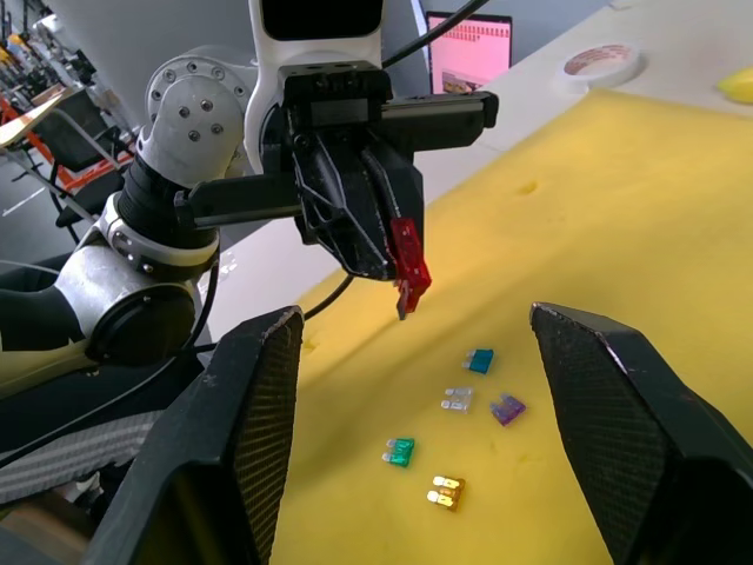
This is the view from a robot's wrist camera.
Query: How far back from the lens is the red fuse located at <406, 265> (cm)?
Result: Approx. 10.6 cm.
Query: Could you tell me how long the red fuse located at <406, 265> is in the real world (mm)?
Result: Approx. 22 mm.
